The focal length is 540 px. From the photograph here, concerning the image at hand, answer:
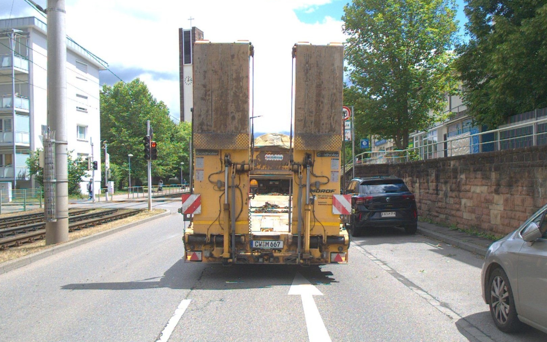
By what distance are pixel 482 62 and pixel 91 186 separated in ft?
111

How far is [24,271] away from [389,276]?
5.94m

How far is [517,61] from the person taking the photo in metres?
15.0

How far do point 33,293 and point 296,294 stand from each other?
11.7ft

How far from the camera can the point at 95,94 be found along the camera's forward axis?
177 ft

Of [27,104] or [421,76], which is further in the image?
[27,104]

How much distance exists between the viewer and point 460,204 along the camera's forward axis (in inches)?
553

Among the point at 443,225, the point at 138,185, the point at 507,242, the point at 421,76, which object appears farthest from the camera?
the point at 138,185

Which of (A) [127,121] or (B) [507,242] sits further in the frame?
(A) [127,121]

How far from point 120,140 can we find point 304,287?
58993mm

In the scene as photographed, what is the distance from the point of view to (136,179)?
67632 millimetres

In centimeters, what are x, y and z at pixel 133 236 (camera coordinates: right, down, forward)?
(-372, 167, 1445)

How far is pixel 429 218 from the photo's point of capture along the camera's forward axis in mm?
16795

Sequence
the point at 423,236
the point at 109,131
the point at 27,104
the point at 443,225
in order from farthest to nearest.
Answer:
the point at 109,131 > the point at 27,104 > the point at 443,225 > the point at 423,236

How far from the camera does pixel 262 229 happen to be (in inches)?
337

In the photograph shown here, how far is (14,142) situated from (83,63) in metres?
12.0

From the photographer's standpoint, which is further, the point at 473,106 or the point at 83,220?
the point at 83,220

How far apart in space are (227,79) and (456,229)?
28.1ft

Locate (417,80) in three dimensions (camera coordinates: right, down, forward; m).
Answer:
(7.03, -4.17, 26.39)

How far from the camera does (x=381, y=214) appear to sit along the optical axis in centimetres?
1431

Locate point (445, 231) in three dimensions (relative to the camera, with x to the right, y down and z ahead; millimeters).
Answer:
(4369, 1467, 13699)

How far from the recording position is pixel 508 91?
1540 cm

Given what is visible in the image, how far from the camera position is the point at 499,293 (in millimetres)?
5718
